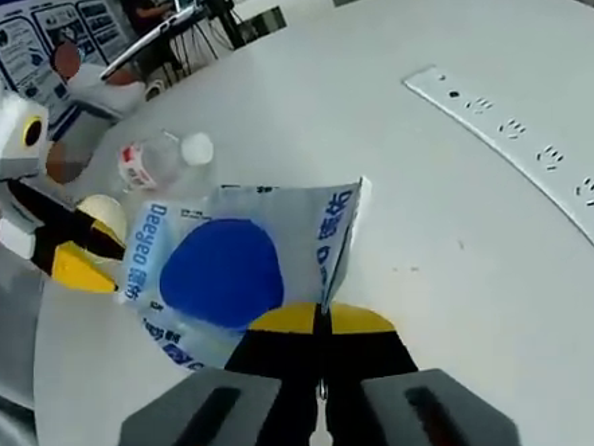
Compute the depth of the spot at (346, 153) in camera coordinates. In centimetres, please. Leave out the unit.
Answer: 22.7
Depth-wise, the spot at (241, 14) or the spot at (207, 6): which comes first?
Answer: spot at (207, 6)
Where along the depth axis is the spot at (473, 135), counting from the camera, in centimetres? Leave out the unit.
Answer: 18.6
